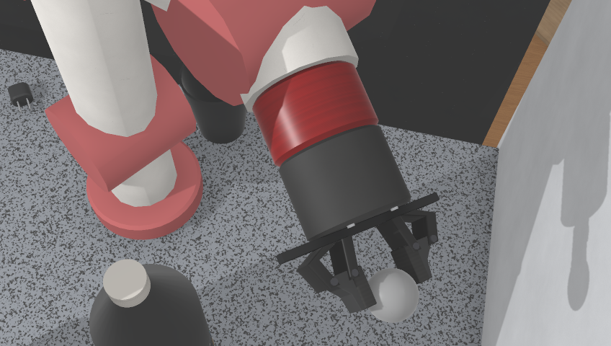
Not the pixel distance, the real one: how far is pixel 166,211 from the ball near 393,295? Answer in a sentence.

My estimate is 45.1 centimeters.

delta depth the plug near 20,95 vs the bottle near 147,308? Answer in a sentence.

Depth difference is 41.2 centimeters.

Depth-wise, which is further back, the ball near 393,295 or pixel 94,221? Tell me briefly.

pixel 94,221

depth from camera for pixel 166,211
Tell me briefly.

Looks like 79.6 centimeters.

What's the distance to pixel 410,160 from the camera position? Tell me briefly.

About 88.3 centimeters.

